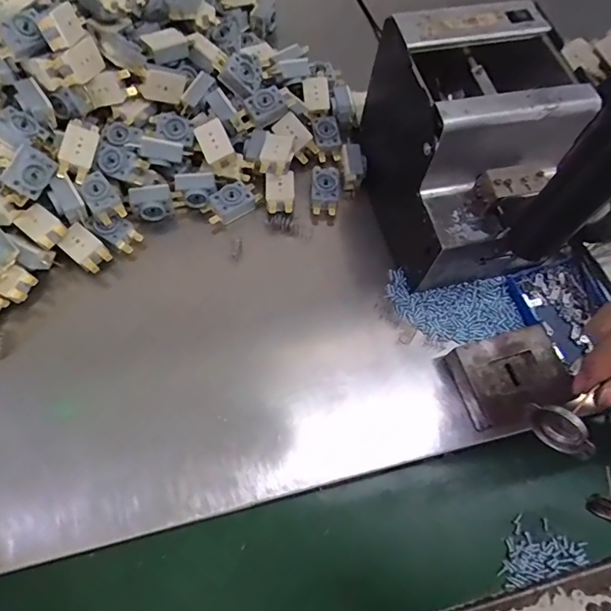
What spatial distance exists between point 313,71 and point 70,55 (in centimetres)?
24.2

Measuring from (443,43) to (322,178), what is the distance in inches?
5.86

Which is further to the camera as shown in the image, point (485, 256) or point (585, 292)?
point (585, 292)

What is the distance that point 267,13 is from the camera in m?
0.529

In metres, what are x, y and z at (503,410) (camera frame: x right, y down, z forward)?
(0.149, 0.079, 0.353)

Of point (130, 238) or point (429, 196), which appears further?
point (130, 238)

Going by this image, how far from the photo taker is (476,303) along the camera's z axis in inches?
16.38

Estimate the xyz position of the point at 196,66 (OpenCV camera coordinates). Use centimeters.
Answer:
(-11.0, -23.9, 45.7)

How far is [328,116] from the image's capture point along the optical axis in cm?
48.1

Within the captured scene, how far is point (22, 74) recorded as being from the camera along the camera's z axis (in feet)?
1.309

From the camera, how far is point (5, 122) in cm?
37.1

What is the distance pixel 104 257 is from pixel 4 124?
5.20 inches

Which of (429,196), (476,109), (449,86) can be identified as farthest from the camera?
(449,86)

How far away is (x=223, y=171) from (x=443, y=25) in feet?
0.712

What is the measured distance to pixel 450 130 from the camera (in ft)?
1.048

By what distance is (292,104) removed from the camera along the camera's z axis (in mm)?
478

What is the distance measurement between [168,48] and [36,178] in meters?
0.183

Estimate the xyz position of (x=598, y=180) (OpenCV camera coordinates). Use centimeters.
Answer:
(18.2, -7.8, 29.5)

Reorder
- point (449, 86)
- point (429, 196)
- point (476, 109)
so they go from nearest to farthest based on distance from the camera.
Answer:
point (476, 109) → point (429, 196) → point (449, 86)

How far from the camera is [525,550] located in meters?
0.360

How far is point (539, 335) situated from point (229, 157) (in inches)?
12.17

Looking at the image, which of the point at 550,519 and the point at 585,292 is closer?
the point at 550,519

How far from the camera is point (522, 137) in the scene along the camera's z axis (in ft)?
1.136
